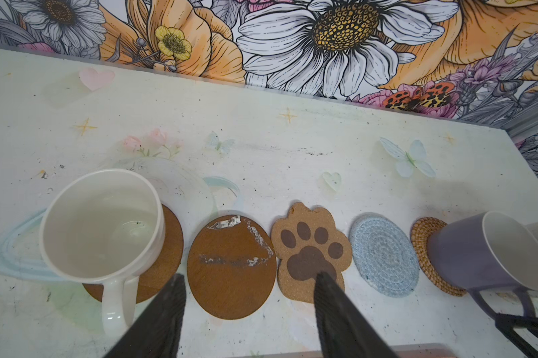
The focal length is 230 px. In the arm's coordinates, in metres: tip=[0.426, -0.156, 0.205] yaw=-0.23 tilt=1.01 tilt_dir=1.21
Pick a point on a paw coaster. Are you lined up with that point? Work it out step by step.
Paw coaster: at (312, 250)
Going straight down, the gripper lands at: (218, 294)
Gap right in the image ~ 0.124 m
Gap up in the image ~ 0.050 m
Image right, in the arm's axes = (cos(yaw), sin(yaw)) = (cos(-0.23), sin(-0.23)) = (0.974, -0.228)
Image up, in the arm's axes = (-sin(yaw), cos(yaw)) = (0.228, 0.974)
Move = gap right * image right + gap up * image up = 0.124 * (0.974, -0.228) + 0.050 * (0.228, 0.974) = (0.132, 0.020) m
Target = tip + move = (0.426, -0.156) + (0.132, 0.020) = (0.558, -0.136) m
Distance to move = sqrt(0.132**2 + 0.020**2) = 0.134 m
Lined up (within 0.02 m)? 0.134 >= 0.02, so no
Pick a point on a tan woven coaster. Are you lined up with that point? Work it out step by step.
Tan woven coaster: at (424, 239)
Going straight down, the gripper lands at: (218, 294)
Gap right in the image ~ 0.319 m
Gap up in the image ~ 0.072 m
Image right, in the arm's axes = (cos(yaw), sin(yaw)) = (cos(-0.23), sin(-0.23)) = (0.974, -0.228)
Image up, in the arm's axes = (-sin(yaw), cos(yaw)) = (0.228, 0.974)
Move = gap right * image right + gap up * image up = 0.319 * (0.974, -0.228) + 0.072 * (0.228, 0.974) = (0.327, -0.003) m
Target = tip + move = (0.426, -0.156) + (0.327, -0.003) = (0.753, -0.159) m
Distance to move = sqrt(0.327**2 + (-0.003)**2) = 0.327 m
Lined up (within 0.02 m)? 0.327 >= 0.02, so no
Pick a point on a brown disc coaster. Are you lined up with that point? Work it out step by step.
Brown disc coaster: at (164, 260)
Going straight down, the gripper lands at: (218, 294)
Gap right in the image ~ -0.063 m
Gap up in the image ~ 0.031 m
Image right, in the arm's axes = (cos(yaw), sin(yaw)) = (cos(-0.23), sin(-0.23)) = (0.974, -0.228)
Image up, in the arm's axes = (-sin(yaw), cos(yaw)) = (0.228, 0.974)
Move = gap right * image right + gap up * image up = -0.063 * (0.974, -0.228) + 0.031 * (0.228, 0.974) = (-0.054, 0.045) m
Target = tip + move = (0.426, -0.156) + (-0.054, 0.045) = (0.372, -0.111) m
Distance to move = sqrt((-0.054)**2 + 0.045**2) = 0.070 m
Lined up (within 0.02 m)? 0.070 >= 0.02, so no
